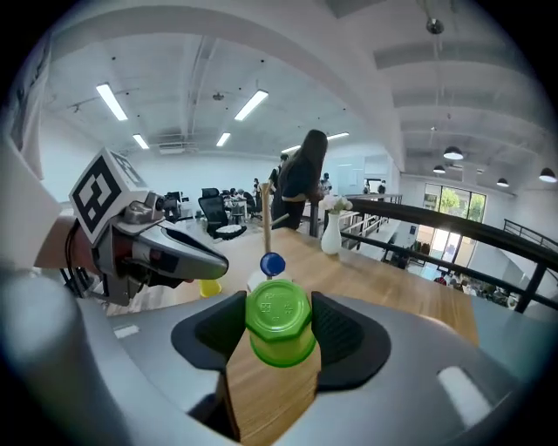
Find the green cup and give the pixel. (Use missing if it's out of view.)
(279, 327)
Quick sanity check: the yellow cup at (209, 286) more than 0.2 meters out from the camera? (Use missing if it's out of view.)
yes
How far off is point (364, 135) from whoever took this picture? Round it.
It's about 3.77 meters away.
